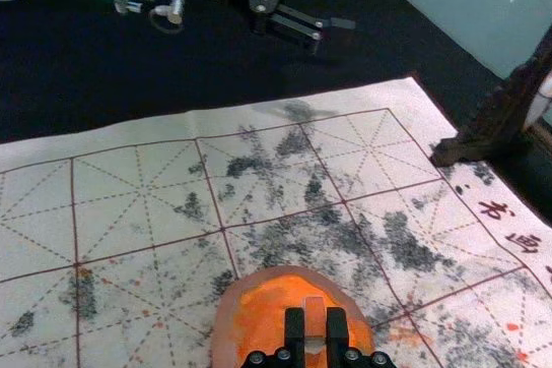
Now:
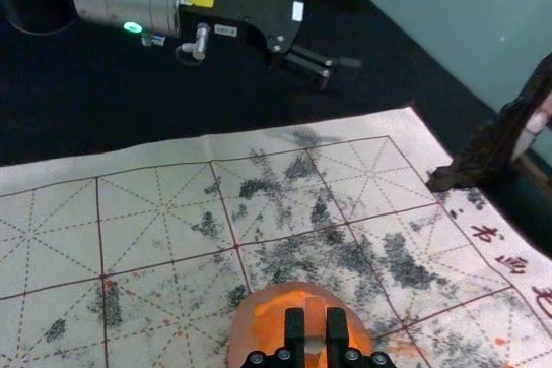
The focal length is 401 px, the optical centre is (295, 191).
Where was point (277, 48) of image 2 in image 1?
[261, 8]
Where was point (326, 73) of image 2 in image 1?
[316, 36]
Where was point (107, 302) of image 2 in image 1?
[80, 292]
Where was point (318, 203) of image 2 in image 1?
[312, 181]
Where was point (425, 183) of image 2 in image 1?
[428, 157]
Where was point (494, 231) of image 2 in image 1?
[504, 207]
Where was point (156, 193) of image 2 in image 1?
[136, 174]
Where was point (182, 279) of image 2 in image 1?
[163, 265]
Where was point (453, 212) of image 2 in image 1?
[458, 188]
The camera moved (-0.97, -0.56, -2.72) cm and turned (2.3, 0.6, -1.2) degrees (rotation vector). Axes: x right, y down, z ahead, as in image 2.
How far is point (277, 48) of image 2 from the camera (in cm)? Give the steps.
Same point in image 1: (261, 8)
Lens distortion: small
With the camera's turn undone = (261, 8) rotated by (-2.3, -0.6, 1.2) degrees = (261, 26)
Disparity in y = 26 - 48 = -22 px
Pixels from centre = 26 - 191 = -165 px
Depth = (focal length · move down - pixels from centre · move ahead) / disparity = (401 · (-0.56) - (-165) · (-2.72)) / (-22) = (-224.56 - 448.8) / (-22) = -673.36 / (-22) = 30.6 cm
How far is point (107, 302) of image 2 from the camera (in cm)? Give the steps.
Same point in image 1: (80, 292)
Lens distortion: small
With the camera's turn undone = (80, 292) rotated by (-2.3, -0.6, 1.2) degrees = (70, 305)
Disparity in x = 70 - 107 = -37 px
Pixels from centre = 70 - 295 = -225 px
Depth = (focal length · move right - pixels from centre · move ahead) / disparity = (401 · (-0.97) - (-225) · (-2.72)) / (-37) = (-388.97 - 612) / (-37) = -1000.97 / (-37) = 27.1 cm
